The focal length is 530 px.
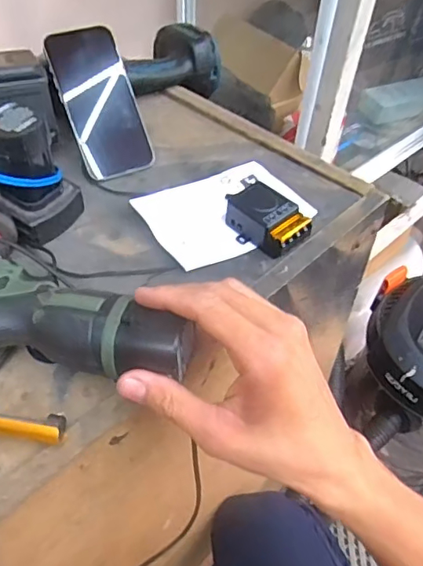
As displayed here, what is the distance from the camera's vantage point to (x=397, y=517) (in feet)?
1.059

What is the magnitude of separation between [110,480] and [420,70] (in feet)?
4.079

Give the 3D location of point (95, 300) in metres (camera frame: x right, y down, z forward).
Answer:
(-0.074, 0.011, 0.333)

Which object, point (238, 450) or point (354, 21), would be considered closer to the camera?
point (238, 450)

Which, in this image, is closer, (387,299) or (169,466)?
(169,466)

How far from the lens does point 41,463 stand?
0.316 meters

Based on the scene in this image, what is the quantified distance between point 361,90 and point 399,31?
168 millimetres

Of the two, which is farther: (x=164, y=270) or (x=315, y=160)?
(x=315, y=160)

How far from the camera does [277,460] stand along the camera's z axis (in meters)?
0.303

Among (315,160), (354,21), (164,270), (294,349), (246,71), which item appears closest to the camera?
(294,349)

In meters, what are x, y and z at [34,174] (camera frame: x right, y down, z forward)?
(-0.146, -0.089, 0.435)

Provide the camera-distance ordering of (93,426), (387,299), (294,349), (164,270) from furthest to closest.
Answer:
1. (387,299)
2. (164,270)
3. (93,426)
4. (294,349)

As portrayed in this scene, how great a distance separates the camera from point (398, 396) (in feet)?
2.508

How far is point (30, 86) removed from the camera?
497 millimetres

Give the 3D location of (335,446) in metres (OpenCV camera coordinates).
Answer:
(0.076, 0.099, 0.317)

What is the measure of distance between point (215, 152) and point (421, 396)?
1.466 feet

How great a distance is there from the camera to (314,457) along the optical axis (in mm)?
307

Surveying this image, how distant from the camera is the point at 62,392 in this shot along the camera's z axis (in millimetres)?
359

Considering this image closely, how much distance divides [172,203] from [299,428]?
0.260 meters

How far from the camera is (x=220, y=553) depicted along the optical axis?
619mm

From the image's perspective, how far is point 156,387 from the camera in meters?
0.312

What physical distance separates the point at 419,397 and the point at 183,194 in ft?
1.527

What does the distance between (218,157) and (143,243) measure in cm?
15.4
